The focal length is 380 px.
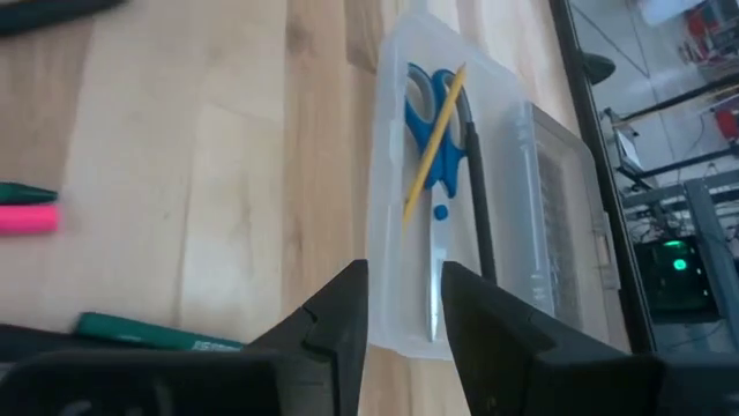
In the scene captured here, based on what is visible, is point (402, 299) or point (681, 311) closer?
point (402, 299)

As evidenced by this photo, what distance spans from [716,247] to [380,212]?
9.050 ft

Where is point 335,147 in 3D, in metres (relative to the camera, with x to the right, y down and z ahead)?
(-0.021, -0.037, 0.221)

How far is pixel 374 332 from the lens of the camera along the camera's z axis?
0.179 m

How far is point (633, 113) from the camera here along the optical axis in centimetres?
324.4

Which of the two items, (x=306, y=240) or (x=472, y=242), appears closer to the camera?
(x=306, y=240)

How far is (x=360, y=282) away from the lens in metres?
0.089

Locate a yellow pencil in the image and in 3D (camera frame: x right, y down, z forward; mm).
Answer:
(434, 146), at (41, -42, 245)

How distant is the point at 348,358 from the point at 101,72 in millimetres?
161

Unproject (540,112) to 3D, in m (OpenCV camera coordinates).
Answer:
(0.150, -0.087, 0.333)

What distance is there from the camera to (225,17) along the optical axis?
0.198 meters

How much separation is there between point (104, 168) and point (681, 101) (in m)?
3.737

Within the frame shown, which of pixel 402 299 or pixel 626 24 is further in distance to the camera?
pixel 626 24

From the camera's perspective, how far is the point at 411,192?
0.756ft

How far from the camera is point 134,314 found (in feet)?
0.459

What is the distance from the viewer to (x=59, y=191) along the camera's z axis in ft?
0.445

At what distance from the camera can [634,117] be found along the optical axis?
125.50 inches

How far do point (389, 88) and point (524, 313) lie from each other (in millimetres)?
179
